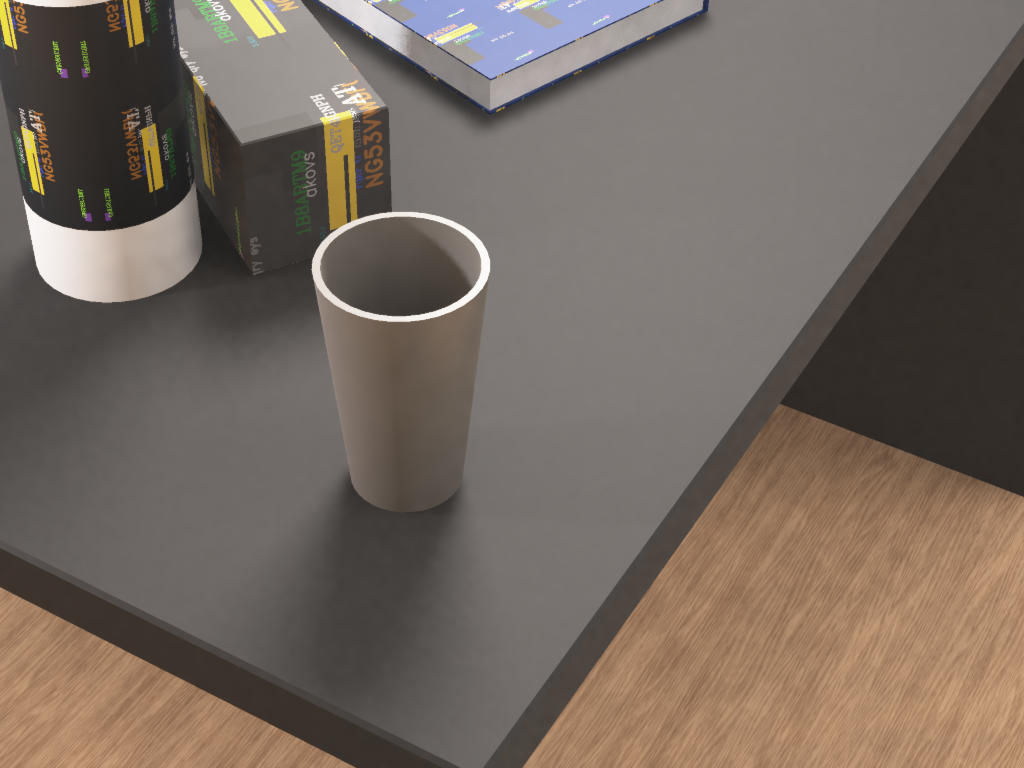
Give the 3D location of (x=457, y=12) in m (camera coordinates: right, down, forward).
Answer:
(-0.029, -0.197, 0.972)

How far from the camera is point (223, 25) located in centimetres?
86.1

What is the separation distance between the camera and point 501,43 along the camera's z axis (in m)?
0.950

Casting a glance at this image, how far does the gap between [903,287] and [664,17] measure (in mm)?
904

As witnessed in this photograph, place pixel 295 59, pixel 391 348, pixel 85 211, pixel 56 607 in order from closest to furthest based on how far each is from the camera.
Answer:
pixel 391 348, pixel 56 607, pixel 85 211, pixel 295 59

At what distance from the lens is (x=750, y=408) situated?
0.779 meters

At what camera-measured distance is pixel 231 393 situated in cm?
77.7

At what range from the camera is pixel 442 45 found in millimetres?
947

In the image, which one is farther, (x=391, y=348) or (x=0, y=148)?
(x=0, y=148)

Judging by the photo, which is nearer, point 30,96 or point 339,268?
point 339,268

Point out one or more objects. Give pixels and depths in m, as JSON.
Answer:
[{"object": "cup", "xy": [403, 358], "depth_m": 0.662}]

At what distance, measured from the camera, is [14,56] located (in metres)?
0.744

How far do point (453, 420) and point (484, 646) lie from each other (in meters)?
0.087

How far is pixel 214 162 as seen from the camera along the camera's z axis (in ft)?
2.753

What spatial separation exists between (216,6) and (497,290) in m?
0.197

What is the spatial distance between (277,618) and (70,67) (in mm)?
240

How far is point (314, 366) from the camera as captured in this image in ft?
2.595

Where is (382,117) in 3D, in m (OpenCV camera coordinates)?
(-0.058, -0.119, 0.815)
